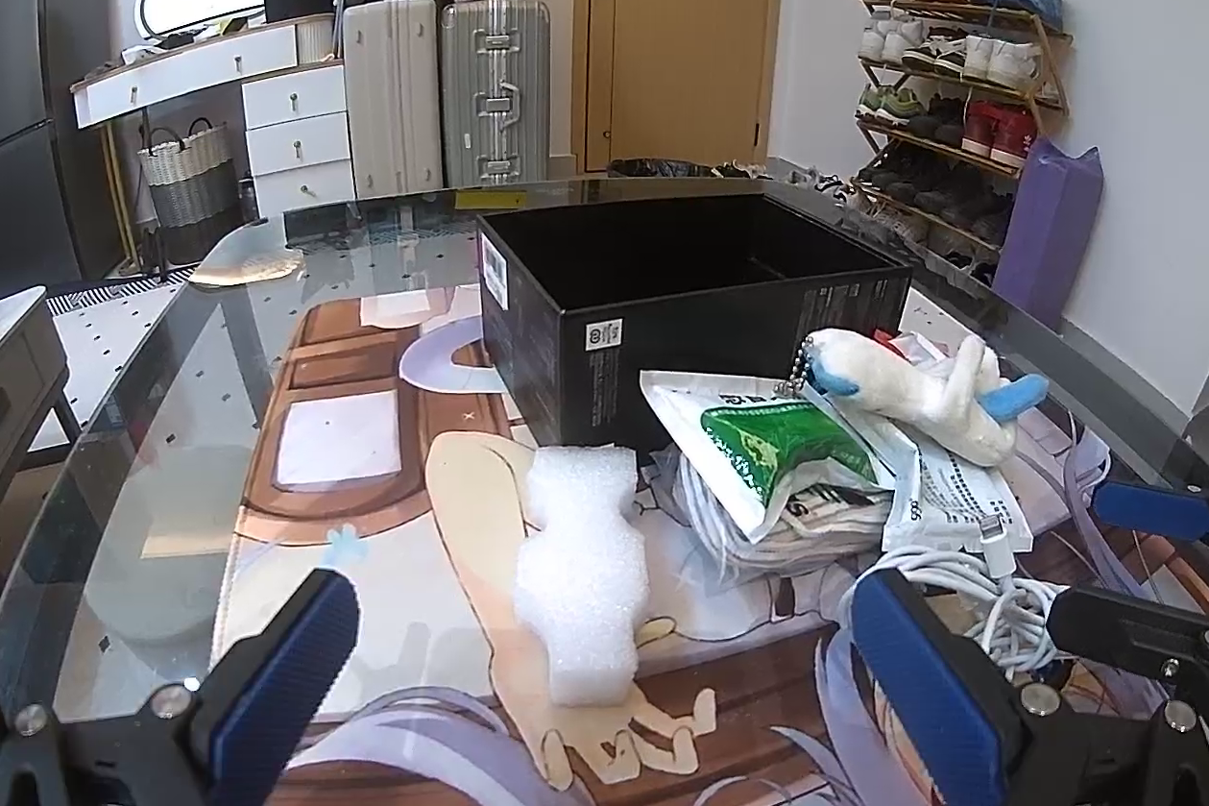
### In the camera image, is it false that the white foam block near x=581, y=575 isn't on the white plush toy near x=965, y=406's left?
yes

### Which way should the wrist shift in the image, left or right, to go from hovering above the white foam block near x=581, y=575 to hovering above the white plush toy?
right

### With y measured upward from the image's bottom edge, is the y of the white plush toy greater than the y of the white foam block near x=581, y=575?
yes

